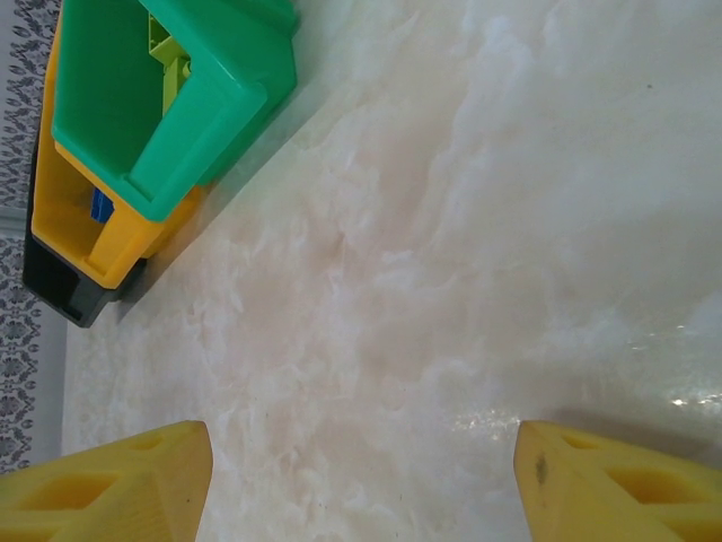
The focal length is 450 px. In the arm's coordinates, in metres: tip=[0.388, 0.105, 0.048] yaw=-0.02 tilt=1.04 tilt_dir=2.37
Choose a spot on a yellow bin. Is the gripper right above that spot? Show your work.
Yellow bin: pixel (104, 251)
Where the gripper would land: (471, 425)
Offset right in the image ≈ -0.263 m
Offset up in the image ≈ 0.089 m
Image right, in the arm's axes = (cos(yaw), sin(yaw)) = (cos(-0.02), sin(-0.02)) = (1.000, -0.020)
Image up, in the arm's axes = (-sin(yaw), cos(yaw)) = (0.020, 1.000)
Move = offset right · image right + offset up · image up = -0.263 · (1.000, -0.020) + 0.089 · (0.020, 1.000) = (-0.261, 0.094) m
New position = tip + move = (0.388, 0.105) + (-0.261, 0.094) = (0.127, 0.199) m
Length of the move = √((-0.261)² + 0.094²) = 0.277 m
Lined up (within 0.02 m)? 0.277 ≥ 0.02, so no
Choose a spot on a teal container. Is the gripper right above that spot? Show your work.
Teal container: pixel (151, 157)
Where the gripper would land: (471, 425)
Offset right in the image ≈ -0.144 m
Offset up in the image ≈ 0.113 m
Image right, in the arm's axes = (cos(yaw), sin(yaw)) = (cos(-0.02), sin(-0.02)) = (1.000, -0.020)
Image up, in the arm's axes = (-sin(yaw), cos(yaw)) = (0.020, 1.000)
Move = offset right · image right + offset up · image up = -0.144 · (1.000, -0.020) + 0.113 · (0.020, 1.000) = (-0.142, 0.116) m
New position = tip + move = (0.388, 0.105) + (-0.142, 0.116) = (0.246, 0.221) m
Length of the move = √((-0.142)² + 0.116²) = 0.183 m
Lined up (within 0.02 m)? 0.183 ≥ 0.02, so no
